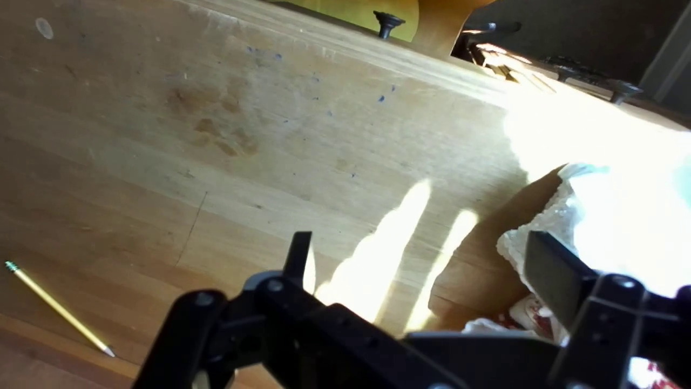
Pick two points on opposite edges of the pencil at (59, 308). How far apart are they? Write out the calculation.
Actual size ≈ 17.2 cm
Endpoints: (6, 261), (113, 356)
Size in the image = √((113 - 6)² + (356 - 261)²) = 143 px
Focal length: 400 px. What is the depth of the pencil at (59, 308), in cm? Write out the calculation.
Depth = focal length × actual size / size in the image = 400 × 17.2 / 143 = 48.1 cm
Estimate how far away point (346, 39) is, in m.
0.297
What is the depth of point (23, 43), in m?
0.351
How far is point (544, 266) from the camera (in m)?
0.145
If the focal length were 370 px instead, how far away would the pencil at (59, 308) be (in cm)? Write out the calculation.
Depth = focal length × actual size / size in the image = 370 × 17.2 / 143 = 44.5 cm
